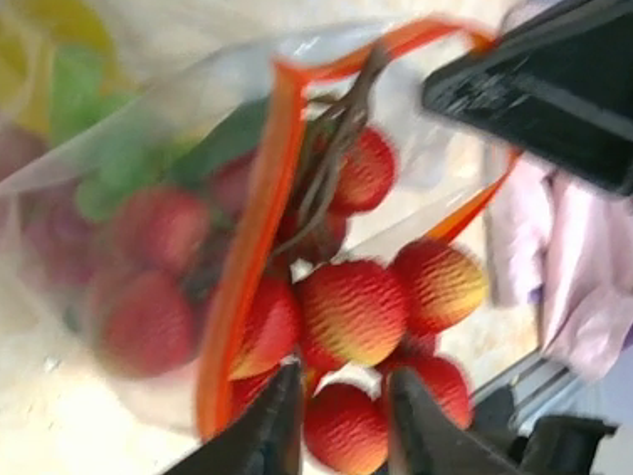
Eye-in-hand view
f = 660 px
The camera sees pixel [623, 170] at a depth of 219 mm.
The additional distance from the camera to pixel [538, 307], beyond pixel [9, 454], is 390 mm.
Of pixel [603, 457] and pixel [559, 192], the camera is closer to pixel [603, 457].
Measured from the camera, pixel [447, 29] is 224 mm away.
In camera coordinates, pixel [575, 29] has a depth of 207 mm.
